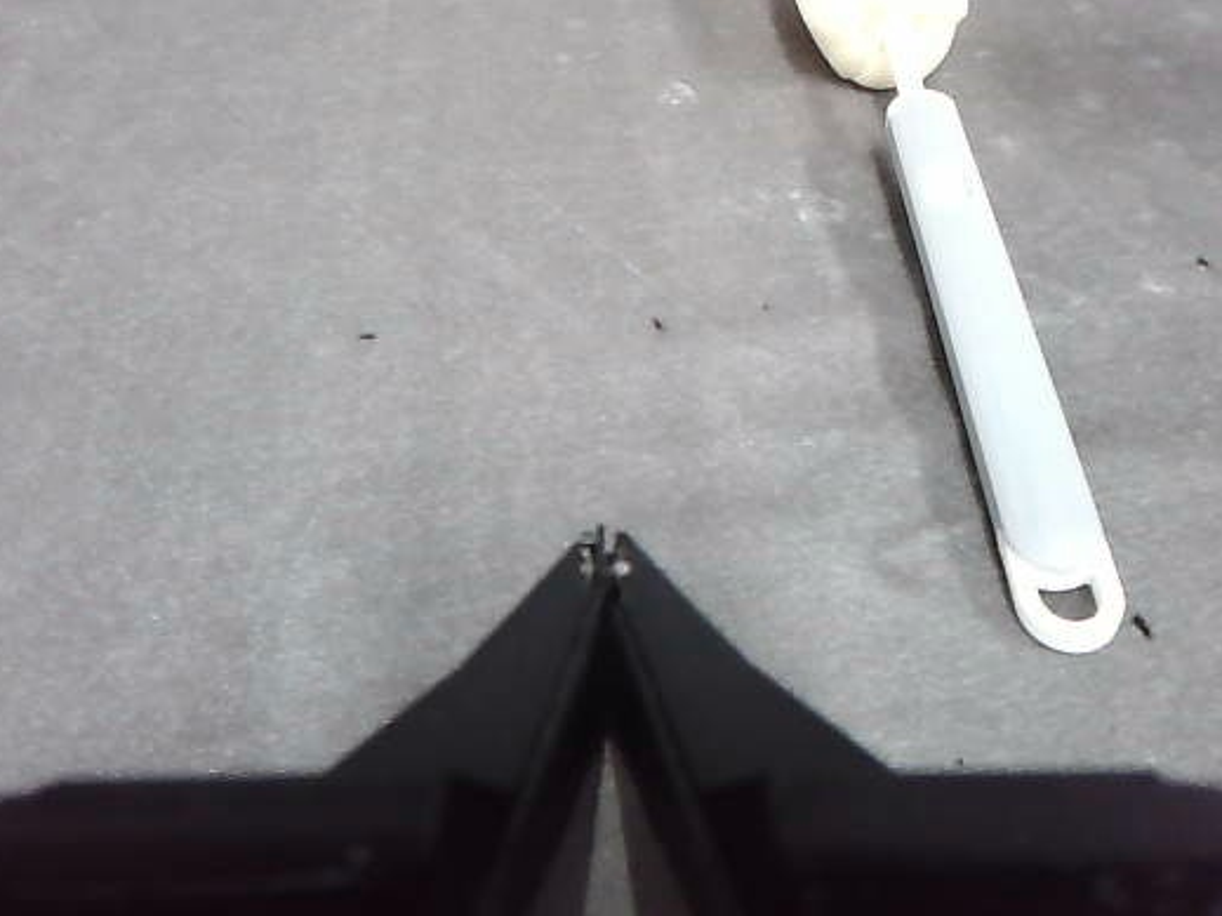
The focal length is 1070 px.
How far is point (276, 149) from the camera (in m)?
0.328
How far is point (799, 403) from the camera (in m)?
0.250
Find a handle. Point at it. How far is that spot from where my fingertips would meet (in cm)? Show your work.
Where the fingertips would meet: at (603, 570), depth ≈ 13.3 cm
Handle: at (1048, 535), depth ≈ 21.1 cm
Ahead = object depth - fingertip depth = 21.1 - 13.3 = 7.8 cm
Right of the fingertips ≈ 8.7 cm
Down from the fingertips ≈ 0.9 cm
Distance = √(ahead² + right² + down²) = √(7.8² + 8.7² + 0.9²) = 11.7 cm
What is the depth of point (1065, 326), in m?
0.269
